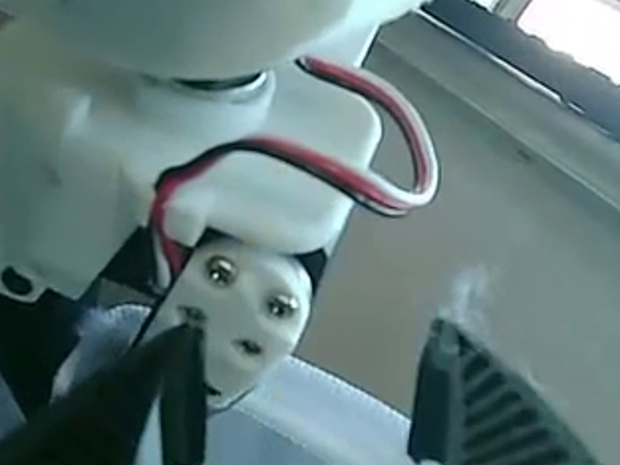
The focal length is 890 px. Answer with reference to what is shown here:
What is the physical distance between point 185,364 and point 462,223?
44.0 centimetres

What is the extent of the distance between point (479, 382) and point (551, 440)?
0.043 feet

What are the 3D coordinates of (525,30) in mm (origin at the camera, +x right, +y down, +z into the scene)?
(115, -108, 477)

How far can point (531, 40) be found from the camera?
472 mm

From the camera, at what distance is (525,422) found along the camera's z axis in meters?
0.11

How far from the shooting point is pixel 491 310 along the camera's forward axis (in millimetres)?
530

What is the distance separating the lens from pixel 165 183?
0.15m

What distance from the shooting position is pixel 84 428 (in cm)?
10.6

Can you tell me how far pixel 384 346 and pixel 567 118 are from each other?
19.8 cm

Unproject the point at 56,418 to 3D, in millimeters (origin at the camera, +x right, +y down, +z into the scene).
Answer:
(-30, 22, 108)

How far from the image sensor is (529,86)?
0.48 metres

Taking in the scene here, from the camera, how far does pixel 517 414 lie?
108 millimetres

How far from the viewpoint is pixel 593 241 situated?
1.585 feet

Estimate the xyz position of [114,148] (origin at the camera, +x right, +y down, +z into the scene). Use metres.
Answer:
(-0.034, -0.014, 0.152)

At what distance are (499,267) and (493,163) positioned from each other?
2.38 inches

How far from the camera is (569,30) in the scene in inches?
37.85

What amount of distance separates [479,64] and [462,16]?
31 millimetres

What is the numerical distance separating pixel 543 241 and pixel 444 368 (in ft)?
1.33
